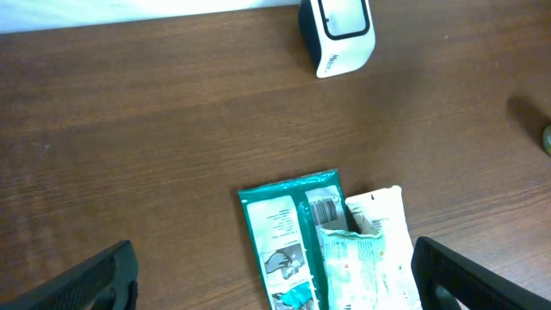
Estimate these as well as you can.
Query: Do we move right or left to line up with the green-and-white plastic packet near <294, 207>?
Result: For alignment with the green-and-white plastic packet near <294, 207>, the direction of travel is right.
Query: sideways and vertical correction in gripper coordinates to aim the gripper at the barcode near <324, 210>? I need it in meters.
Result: The alignment correction needed for the barcode near <324, 210> in the tool frame is 0.064 meters to the right and 0.159 meters down.
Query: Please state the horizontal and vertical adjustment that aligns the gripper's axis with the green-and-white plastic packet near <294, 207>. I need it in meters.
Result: The in-plane displacement from the gripper axis to the green-and-white plastic packet near <294, 207> amounts to 0.023 meters to the right and 0.148 meters down.
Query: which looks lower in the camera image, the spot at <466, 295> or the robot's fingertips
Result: In the camera image, the spot at <466, 295> appears lower than the robot's fingertips.
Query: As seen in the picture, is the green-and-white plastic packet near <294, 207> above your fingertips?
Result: Yes.
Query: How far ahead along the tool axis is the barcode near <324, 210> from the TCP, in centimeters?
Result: Along where the gripper points, the separation between its tips and the barcode near <324, 210> is 23.4 centimeters.
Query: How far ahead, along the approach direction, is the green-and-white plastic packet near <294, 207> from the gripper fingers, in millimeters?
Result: Depth-wise, along the approach, the green-and-white plastic packet near <294, 207> lies in front of the fingers by 227 millimeters.
